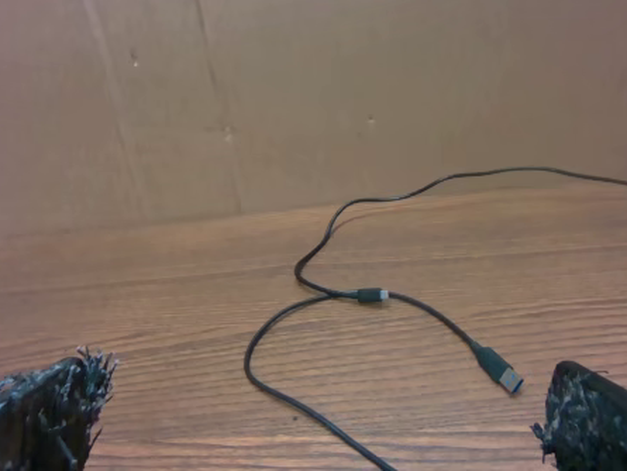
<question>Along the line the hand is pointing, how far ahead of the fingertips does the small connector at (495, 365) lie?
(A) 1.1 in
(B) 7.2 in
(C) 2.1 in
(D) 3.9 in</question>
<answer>(B)</answer>
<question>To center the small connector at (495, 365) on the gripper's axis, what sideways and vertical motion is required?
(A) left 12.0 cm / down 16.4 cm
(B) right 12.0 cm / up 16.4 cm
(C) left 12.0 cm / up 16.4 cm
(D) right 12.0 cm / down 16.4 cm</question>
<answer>(D)</answer>
